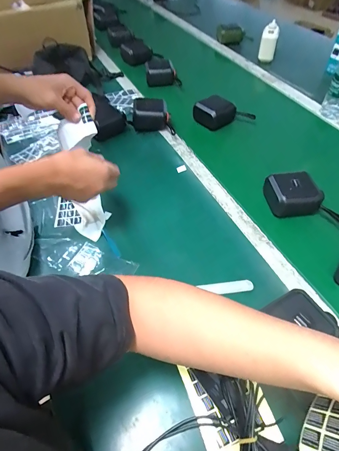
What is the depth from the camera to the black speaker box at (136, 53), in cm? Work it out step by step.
Edges: (120, 52), (152, 52)
True size across the line of sight: about 11.9 cm
Size in pixels = 152 - 120 = 32 px
Focal length: about 290 px
Distance from the camera = focal length * true size / size in pixels = 290 * 11.9 / 32 = 107.8 cm
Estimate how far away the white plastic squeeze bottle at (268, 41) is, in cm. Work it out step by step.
Edges: (274, 19), (263, 62)
True size across the line of sight: about 15.4 cm
Size in pixels = sqrt((274 - 263)^2 + (62 - 19)^2) = 44 px
Distance from the camera = focal length * true size / size in pixels = 290 * 15.4 / 44 = 101.5 cm
